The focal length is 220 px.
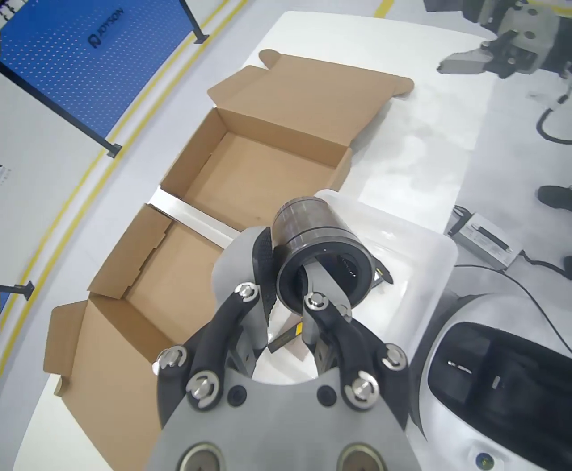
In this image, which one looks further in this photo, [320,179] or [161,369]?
[320,179]

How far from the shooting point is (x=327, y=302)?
0.301 ft

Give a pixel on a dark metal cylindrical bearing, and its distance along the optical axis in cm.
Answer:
(319, 250), 11.2 cm

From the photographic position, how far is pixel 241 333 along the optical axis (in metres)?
0.087

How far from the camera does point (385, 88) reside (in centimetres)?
43.9

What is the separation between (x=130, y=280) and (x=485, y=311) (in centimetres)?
101.6

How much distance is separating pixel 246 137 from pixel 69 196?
2240 millimetres

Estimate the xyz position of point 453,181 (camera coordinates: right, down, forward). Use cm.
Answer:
(30.4, -11.3, 36.6)

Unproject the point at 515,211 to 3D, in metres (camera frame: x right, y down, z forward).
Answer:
(1.199, -0.174, 1.009)

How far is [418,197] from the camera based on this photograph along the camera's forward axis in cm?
37.4

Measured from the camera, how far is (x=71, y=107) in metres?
1.534

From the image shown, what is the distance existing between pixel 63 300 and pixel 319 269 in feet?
7.351

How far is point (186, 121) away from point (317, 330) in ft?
7.008

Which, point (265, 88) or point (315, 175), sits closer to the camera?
point (315, 175)

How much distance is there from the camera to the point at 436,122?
1.321 feet

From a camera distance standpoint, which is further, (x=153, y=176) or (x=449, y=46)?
(x=153, y=176)

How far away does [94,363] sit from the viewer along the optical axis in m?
0.388

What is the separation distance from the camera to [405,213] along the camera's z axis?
37.2 cm
